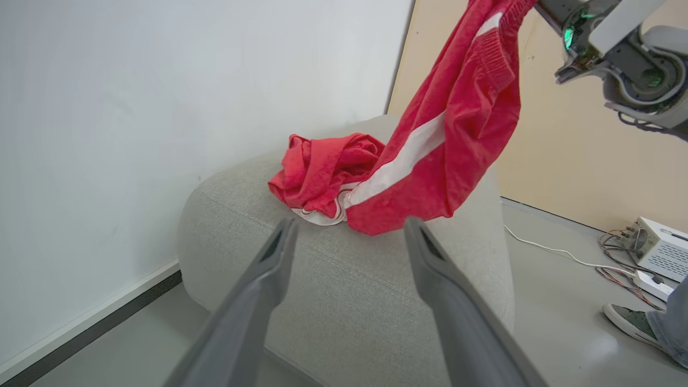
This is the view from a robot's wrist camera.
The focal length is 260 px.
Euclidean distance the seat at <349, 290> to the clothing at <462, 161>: 0.212 m.
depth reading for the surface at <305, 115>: 0.886 m.
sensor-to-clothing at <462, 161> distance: 0.265 m.
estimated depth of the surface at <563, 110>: 1.084 m.
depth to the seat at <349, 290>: 0.347 m.
